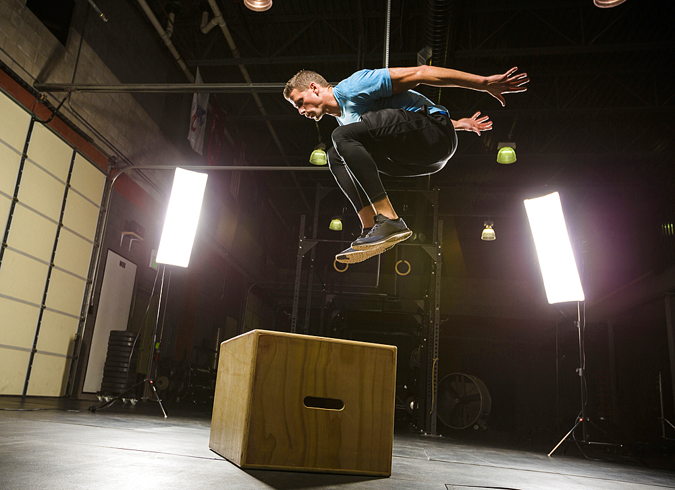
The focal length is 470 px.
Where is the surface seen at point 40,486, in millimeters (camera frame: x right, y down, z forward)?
(-794, 645, 1255)

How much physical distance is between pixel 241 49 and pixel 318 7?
1.97 m

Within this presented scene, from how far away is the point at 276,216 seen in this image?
53.2ft

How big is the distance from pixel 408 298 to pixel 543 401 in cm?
634

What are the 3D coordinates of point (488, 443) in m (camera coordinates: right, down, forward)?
(1.99, 2.62, 6.19)

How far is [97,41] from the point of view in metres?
6.86

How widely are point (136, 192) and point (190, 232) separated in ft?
10.1

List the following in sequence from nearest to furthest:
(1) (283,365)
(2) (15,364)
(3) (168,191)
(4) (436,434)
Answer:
(1) (283,365) < (2) (15,364) < (4) (436,434) < (3) (168,191)

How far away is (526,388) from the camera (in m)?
13.6

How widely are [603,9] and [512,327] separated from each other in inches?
361

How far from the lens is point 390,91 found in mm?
2156

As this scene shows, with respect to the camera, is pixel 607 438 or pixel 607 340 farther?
pixel 607 340

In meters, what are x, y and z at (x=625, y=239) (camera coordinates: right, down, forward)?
(6.93, -0.14, 11.31)

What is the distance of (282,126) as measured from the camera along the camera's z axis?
37.4 ft

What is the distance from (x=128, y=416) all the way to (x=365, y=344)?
325 centimetres

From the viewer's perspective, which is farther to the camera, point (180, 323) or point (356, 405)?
point (180, 323)

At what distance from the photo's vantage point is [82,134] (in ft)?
21.6

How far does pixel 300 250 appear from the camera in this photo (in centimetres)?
765

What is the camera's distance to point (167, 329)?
9.58 metres

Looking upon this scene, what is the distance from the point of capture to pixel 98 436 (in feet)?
8.38

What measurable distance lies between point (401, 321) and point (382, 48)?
593 centimetres

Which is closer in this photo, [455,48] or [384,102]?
[384,102]

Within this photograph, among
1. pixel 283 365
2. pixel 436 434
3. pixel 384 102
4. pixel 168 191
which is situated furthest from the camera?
pixel 168 191
